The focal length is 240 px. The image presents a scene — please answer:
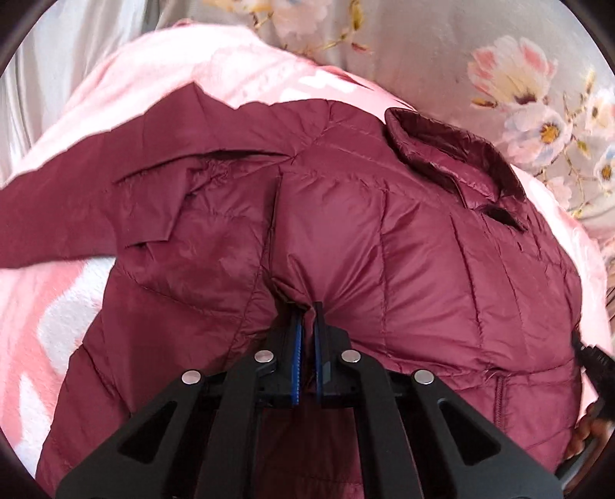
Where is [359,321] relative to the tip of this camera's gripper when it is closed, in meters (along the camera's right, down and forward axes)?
(0.026, 0.000, -0.021)

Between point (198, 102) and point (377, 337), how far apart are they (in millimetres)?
225

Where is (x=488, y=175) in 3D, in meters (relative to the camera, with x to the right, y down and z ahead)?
(0.272, -0.111, 0.265)

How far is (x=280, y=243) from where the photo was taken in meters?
0.12

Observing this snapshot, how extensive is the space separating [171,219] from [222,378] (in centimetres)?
9.2

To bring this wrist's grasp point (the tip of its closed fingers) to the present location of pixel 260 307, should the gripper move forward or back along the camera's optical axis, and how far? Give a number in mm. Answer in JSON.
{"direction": "back", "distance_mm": 22}

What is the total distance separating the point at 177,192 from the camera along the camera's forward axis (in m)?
0.13

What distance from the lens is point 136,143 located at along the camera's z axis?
148 mm

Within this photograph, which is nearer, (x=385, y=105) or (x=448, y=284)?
(x=448, y=284)

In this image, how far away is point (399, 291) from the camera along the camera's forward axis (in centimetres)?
12.0

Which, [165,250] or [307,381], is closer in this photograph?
[307,381]

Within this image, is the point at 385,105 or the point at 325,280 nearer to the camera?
the point at 325,280

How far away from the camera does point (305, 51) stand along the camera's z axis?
0.37 metres

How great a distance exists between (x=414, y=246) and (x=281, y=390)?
0.370ft

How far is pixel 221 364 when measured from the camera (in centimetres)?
8.9

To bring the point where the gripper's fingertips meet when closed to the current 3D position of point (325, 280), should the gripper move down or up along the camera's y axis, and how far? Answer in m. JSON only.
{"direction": "up", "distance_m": 0.019}

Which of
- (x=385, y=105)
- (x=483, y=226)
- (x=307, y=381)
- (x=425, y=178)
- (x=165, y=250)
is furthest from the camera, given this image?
(x=385, y=105)

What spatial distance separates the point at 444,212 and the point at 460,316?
9.3 cm

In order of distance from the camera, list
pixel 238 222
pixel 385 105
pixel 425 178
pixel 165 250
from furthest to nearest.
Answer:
pixel 385 105 > pixel 425 178 > pixel 238 222 > pixel 165 250

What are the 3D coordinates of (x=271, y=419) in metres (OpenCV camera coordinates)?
(-0.015, 0.070, 0.078)

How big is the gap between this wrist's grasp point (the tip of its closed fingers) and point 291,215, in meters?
0.05

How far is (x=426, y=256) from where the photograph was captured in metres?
0.13

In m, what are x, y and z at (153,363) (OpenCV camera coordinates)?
(-0.068, 0.051, 0.080)

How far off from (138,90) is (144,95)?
2.2cm

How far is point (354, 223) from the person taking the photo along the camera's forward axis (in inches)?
5.54

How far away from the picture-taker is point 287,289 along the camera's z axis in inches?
4.39

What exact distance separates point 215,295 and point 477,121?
0.54m
